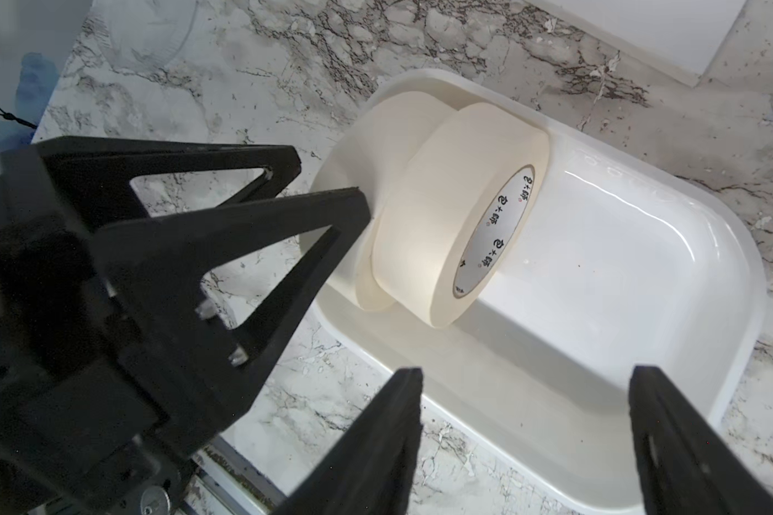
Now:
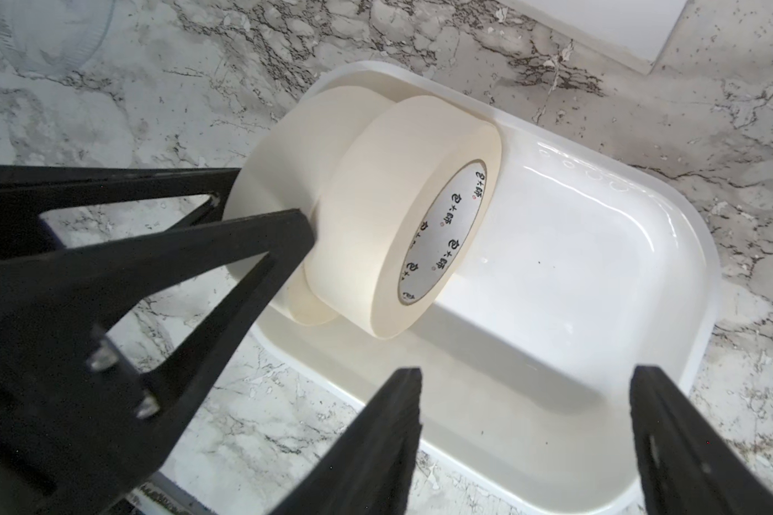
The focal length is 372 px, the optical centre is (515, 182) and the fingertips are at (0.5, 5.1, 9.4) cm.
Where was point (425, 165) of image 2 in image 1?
[487, 169]
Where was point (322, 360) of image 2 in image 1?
[374, 344]
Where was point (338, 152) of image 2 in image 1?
[407, 154]
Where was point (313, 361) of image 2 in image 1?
[366, 345]
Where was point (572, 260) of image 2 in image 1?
[611, 266]
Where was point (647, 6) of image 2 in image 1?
[696, 20]
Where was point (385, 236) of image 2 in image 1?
[448, 233]
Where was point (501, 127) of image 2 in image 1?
[552, 135]
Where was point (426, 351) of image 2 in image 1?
[467, 344]
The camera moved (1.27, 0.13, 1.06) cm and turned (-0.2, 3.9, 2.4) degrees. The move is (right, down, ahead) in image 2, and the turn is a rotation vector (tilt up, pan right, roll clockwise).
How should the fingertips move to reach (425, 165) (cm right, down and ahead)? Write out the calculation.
In image 1: (487, 169)
Lens distortion: small
With the camera's turn undone = (487, 169) rotated by (0.2, -3.9, -2.4) degrees = (461, 169)
Parallax in x = 461 - 425 = 36 px
Pixels from centre = 461 - 515 = -54 px
Depth = (focal length * move right - pixels from centre * move ahead) / parallax = (372 * 1.27 - (-54) * 1.06) / 36 = (472.44 - (-57.24)) / 36 = 529.68 / 36 = 14.7 cm
Right of the camera = (x - centre x) * depth / focal length = (425 - 515) * 14.7 / 372 = -3.6 cm
Down from the camera = (y - centre y) * depth / focal length = (165 - 182) * 14.7 / 372 = -0.7 cm
From the fingertips = (right, down, depth) - fingertips = (-3.6, -0.7, 14.7) - (0.5, 5.1, 9.4) = (-4.1, -5.8, 5.3) cm
Between the fingers? no
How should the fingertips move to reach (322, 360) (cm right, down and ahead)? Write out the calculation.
In image 1: (374, 344)
Lens distortion: small
With the camera's turn undone = (374, 344) rotated by (0.2, -3.9, -2.4) degrees = (352, 353)
Parallax in x = 352 - 322 = 30 px
Pixels from centre = 352 - 515 = -163 px
Depth = (focal length * move right - pixels from centre * move ahead) / parallax = (372 * 1.27 - (-163) * 1.06) / 30 = (472.44 - (-172.78)) / 30 = 645.22 / 30 = 21.5 cm
Right of the camera ~ -11.2 cm
Down from the camera ~ 9.6 cm
From the fingertips = (right, down, depth) - fingertips = (-11.2, 9.6, 21.5) - (0.5, 5.1, 9.4) = (-11.7, 4.5, 12.1) cm
Between the fingers? no
